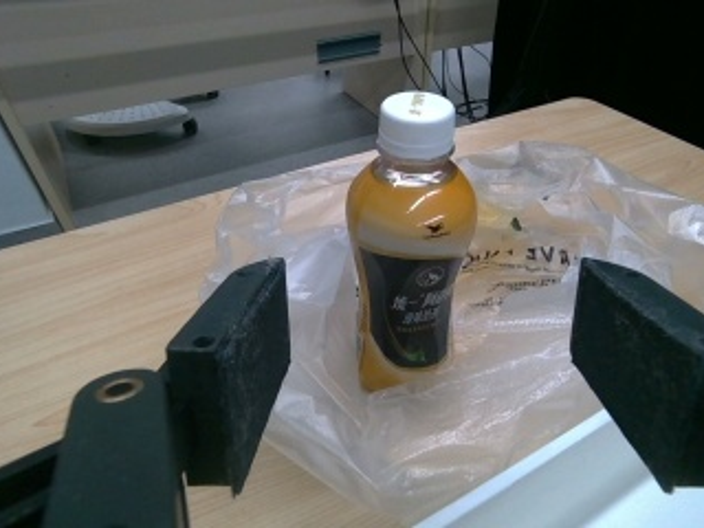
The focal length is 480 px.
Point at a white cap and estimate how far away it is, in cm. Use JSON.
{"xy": [416, 113], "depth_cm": 18.1}
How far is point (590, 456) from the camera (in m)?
0.192
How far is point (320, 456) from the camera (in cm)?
16.9
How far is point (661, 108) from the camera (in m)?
1.292
